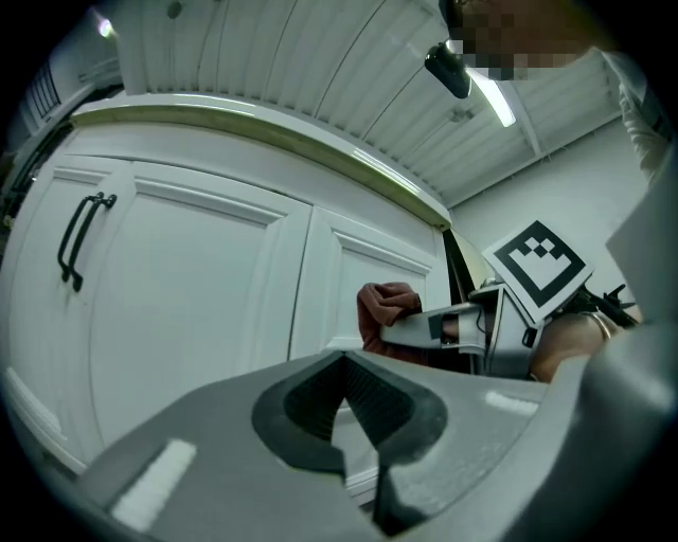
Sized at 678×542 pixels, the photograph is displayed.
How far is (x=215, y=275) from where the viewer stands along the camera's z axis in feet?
0.482

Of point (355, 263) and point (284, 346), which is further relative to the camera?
point (355, 263)

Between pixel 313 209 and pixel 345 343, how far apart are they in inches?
7.43

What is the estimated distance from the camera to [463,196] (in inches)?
83.90

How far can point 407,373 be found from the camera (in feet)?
0.236

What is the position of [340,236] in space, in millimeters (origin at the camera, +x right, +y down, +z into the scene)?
(2, -50, 224)

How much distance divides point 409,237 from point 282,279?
0.259 m

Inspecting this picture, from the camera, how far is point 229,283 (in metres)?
0.152

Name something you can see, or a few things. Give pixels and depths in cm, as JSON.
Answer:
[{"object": "cloth", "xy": [387, 318], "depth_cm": 14.3}, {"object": "door panel", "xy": [191, 307], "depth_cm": 12.8}]

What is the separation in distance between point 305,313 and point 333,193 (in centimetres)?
19.0

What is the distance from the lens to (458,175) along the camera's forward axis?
194.2 centimetres

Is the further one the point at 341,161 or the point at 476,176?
the point at 476,176

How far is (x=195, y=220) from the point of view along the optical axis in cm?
14.6

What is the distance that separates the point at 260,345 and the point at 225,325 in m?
0.042

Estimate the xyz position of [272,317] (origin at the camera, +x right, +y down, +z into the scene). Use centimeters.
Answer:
(-7.1, 4.9, 16.2)

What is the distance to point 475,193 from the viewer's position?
195.7 centimetres

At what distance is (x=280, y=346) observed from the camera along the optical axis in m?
0.157

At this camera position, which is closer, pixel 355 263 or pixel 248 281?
pixel 248 281
